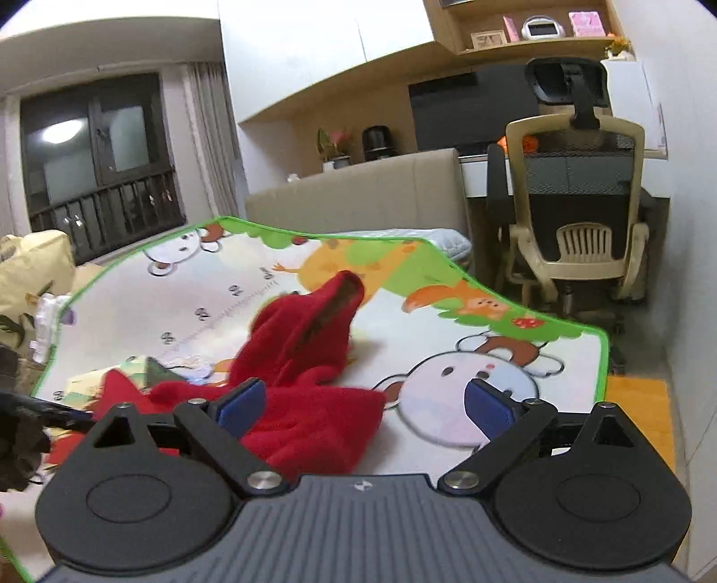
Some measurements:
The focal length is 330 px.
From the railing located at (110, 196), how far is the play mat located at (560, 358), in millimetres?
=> Around 3085 millimeters
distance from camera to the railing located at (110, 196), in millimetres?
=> Around 2099 millimeters
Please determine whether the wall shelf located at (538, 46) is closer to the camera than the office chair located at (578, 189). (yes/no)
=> No
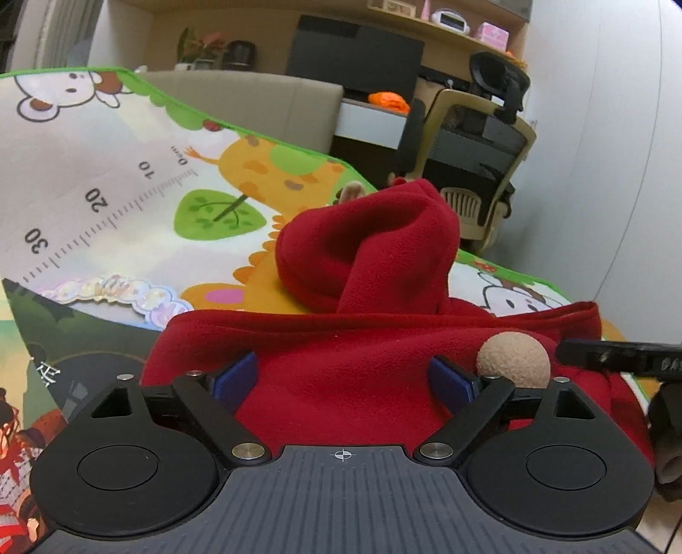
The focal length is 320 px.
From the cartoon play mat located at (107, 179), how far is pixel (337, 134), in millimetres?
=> Around 1138 millimeters
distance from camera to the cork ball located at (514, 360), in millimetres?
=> Around 122 millimeters
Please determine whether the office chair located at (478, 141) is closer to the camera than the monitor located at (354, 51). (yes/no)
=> Yes
